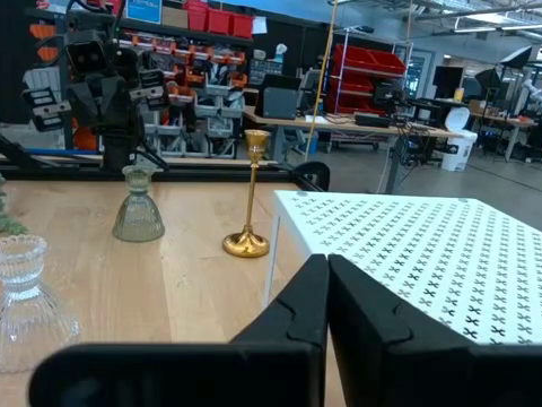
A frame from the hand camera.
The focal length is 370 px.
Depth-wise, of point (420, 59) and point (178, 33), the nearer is point (178, 33).
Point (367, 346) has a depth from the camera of 0.07 metres.
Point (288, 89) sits 2.38 metres from the camera.
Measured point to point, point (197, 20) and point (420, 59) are 3.92 metres apart.
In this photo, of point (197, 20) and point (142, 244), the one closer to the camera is point (142, 244).
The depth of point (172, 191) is 0.69 metres.
